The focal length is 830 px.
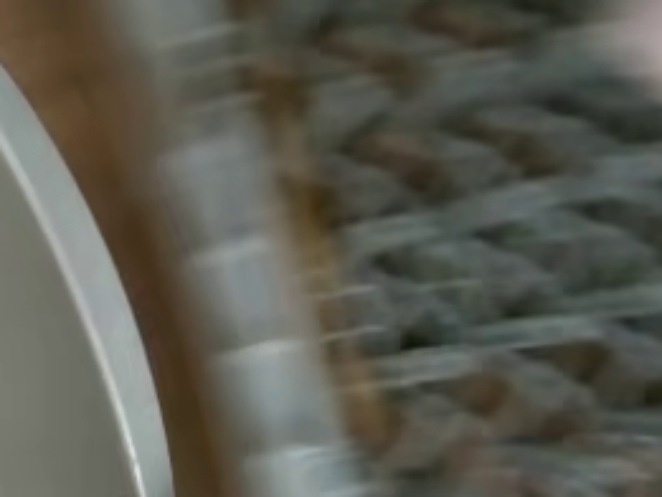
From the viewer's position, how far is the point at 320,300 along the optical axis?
38.0 cm

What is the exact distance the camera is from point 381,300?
391 mm

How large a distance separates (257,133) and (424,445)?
160 millimetres

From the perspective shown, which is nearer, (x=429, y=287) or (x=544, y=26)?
(x=429, y=287)

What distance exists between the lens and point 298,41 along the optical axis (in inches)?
15.52

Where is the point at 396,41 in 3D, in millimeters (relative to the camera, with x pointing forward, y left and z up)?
(414, -30, 100)

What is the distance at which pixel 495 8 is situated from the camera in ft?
1.417

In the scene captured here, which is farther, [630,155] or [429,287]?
[630,155]

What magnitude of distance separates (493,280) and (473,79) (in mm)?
98

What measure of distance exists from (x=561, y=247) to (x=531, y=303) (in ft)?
0.103

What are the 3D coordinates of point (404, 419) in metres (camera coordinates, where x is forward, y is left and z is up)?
(0.388, -0.031, -0.077)

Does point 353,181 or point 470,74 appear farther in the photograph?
point 470,74

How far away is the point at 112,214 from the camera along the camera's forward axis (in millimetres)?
378

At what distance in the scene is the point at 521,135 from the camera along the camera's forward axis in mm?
427

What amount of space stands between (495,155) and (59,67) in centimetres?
21.5

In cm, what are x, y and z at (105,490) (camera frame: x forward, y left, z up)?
(10.7, 3.0, -3.3)

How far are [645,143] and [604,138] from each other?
21mm

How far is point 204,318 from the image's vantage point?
0.383 m

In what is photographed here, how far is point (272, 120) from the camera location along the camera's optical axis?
0.382 metres

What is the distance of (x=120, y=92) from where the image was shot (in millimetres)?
388

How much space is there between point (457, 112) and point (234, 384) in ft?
0.556
